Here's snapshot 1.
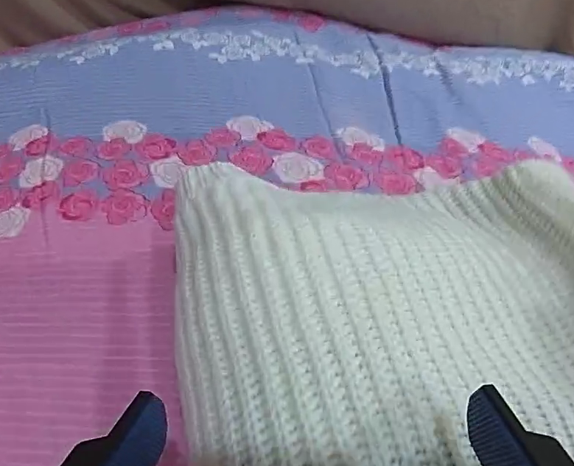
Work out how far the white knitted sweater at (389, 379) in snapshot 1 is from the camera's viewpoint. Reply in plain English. The camera sees the white knitted sweater at (389, 379) in snapshot 1 at a depth of 0.139 meters.
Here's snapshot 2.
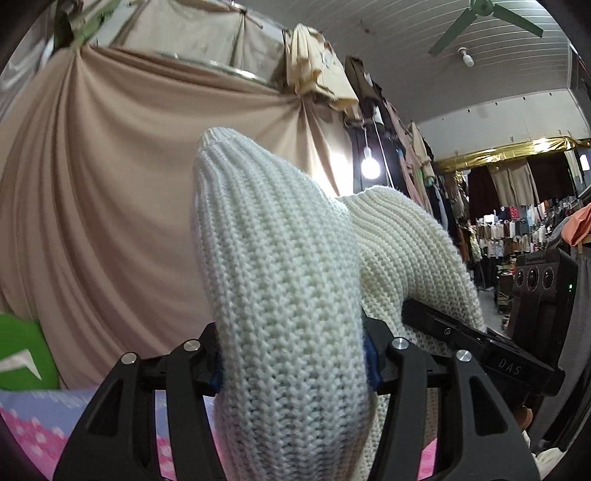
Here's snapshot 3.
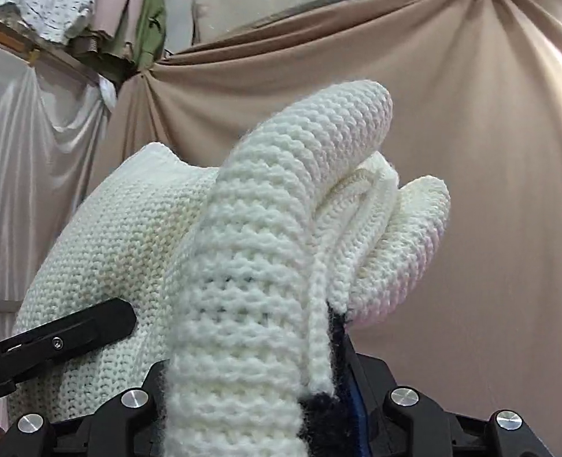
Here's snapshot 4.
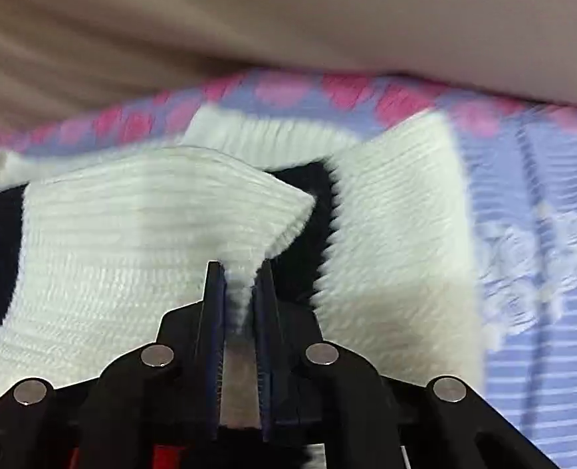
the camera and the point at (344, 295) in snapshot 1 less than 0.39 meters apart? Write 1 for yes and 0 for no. 1
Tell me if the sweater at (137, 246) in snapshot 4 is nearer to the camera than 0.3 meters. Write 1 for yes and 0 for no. 1
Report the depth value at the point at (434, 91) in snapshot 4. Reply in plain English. Measured from the camera, the point at (434, 91) in snapshot 4 is 0.199 meters away.
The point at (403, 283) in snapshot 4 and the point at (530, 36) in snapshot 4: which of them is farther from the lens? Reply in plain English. For the point at (403, 283) in snapshot 4 versus the point at (530, 36) in snapshot 4, the deeper object is the point at (530, 36) in snapshot 4.
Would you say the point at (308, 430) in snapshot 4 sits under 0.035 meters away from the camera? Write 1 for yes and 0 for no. 0
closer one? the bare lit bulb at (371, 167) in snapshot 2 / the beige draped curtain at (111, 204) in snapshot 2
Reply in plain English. Comparing the bare lit bulb at (371, 167) in snapshot 2 and the beige draped curtain at (111, 204) in snapshot 2, the smaller distance from the camera belongs to the beige draped curtain.
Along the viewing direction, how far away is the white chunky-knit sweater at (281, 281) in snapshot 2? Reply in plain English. The white chunky-knit sweater at (281, 281) in snapshot 2 lies at roughly 0.083 meters from the camera.
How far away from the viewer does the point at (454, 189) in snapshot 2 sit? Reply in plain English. The camera is separated from the point at (454, 189) in snapshot 2 by 2.218 meters.
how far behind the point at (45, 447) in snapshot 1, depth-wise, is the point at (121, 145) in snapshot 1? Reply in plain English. Relative to the point at (45, 447) in snapshot 1, the point at (121, 145) in snapshot 1 is further back by 0.165 meters.
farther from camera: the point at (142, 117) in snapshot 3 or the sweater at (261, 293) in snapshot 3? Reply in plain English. Comparing the sweater at (261, 293) in snapshot 3 and the point at (142, 117) in snapshot 3, the more distant object is the point at (142, 117) in snapshot 3.
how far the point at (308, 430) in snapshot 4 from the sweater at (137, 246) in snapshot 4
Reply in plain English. The point at (308, 430) in snapshot 4 and the sweater at (137, 246) in snapshot 4 are 0.092 meters apart.
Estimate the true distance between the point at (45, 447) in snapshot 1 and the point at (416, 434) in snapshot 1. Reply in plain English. A straight line from the point at (45, 447) in snapshot 1 to the point at (416, 434) in snapshot 1 would be 0.155 meters long.
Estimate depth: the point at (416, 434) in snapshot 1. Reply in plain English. Measured from the camera, the point at (416, 434) in snapshot 1 is 0.125 meters away.
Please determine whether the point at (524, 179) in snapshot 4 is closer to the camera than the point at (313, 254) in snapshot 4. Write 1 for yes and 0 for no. 0
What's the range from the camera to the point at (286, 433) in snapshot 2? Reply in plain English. The point at (286, 433) in snapshot 2 appears at a camera distance of 0.062 meters.
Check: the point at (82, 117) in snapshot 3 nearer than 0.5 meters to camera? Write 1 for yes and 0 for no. 0
